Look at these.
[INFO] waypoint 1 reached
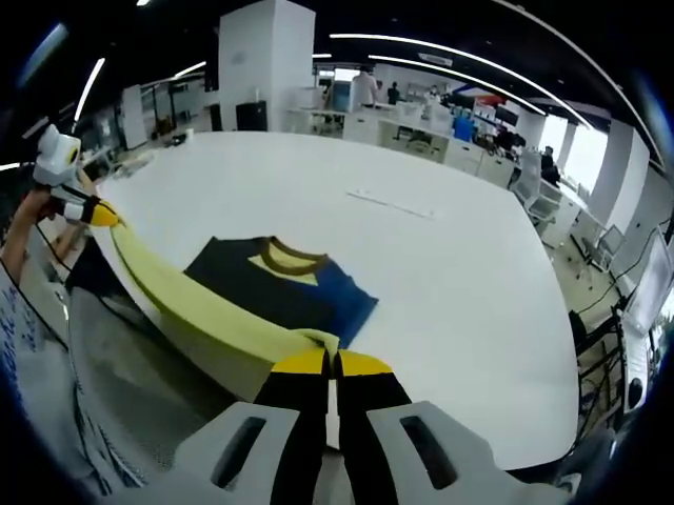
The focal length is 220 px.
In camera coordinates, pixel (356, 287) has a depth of 0.380 m.
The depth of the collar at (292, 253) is 0.438 m.
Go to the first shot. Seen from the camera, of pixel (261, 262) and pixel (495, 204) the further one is pixel (495, 204).
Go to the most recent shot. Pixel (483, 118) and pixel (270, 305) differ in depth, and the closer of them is pixel (270, 305).
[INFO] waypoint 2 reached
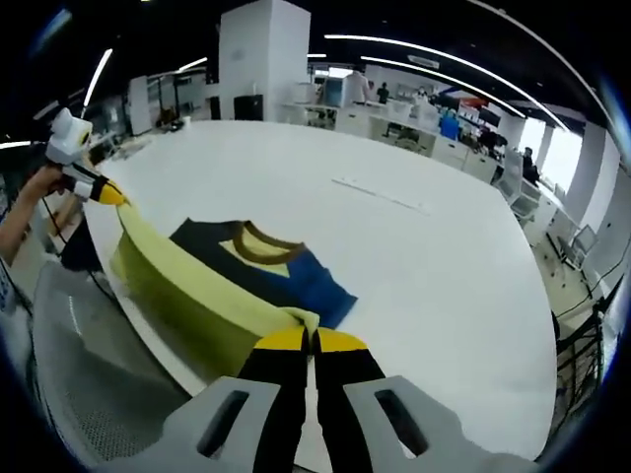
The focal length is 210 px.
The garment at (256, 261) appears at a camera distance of 0.335 m.
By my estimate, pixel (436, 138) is 1.753 m from the camera.
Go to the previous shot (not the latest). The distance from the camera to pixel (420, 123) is 2.014 m.
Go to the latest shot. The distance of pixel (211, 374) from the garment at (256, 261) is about 0.194 m.
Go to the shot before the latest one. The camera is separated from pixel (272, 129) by 2.540 m.
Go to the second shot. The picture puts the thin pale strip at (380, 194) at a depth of 0.538 m.
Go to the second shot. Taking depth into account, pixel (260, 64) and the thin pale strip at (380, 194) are 2.816 m apart.
